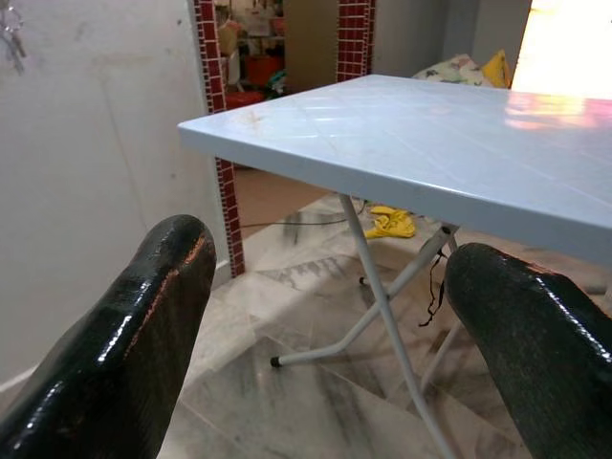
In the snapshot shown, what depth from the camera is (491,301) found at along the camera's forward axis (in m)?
0.086

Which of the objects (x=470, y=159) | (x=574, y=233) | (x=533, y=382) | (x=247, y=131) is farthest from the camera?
(x=247, y=131)

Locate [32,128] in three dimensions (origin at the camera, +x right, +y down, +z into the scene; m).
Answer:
(-0.632, -0.227, 0.894)

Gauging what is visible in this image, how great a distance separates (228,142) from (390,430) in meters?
0.779

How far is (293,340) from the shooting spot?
4.026 ft

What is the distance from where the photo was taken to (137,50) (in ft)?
3.338

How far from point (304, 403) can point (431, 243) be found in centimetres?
55.1

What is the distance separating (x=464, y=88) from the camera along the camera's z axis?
1.052 metres

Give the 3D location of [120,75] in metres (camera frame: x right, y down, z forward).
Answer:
(-0.482, -0.393, 1.004)

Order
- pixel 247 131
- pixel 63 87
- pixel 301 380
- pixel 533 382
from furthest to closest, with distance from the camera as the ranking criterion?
1. pixel 301 380
2. pixel 63 87
3. pixel 247 131
4. pixel 533 382

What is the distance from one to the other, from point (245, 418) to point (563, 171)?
35.24 inches

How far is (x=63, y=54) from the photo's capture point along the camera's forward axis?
0.903 metres

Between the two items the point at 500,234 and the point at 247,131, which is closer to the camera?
the point at 500,234

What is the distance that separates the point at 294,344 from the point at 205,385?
0.935 ft

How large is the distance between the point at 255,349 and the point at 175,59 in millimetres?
880

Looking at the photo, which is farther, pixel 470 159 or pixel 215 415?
pixel 215 415

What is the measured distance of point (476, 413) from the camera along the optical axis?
982mm

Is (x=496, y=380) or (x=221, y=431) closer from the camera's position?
(x=496, y=380)

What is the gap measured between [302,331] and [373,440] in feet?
1.353

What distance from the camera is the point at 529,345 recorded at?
72 mm

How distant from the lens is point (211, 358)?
117.4 centimetres

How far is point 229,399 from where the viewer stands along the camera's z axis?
3.445 ft

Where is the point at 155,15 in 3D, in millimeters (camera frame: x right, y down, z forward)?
(-403, -559, 1028)
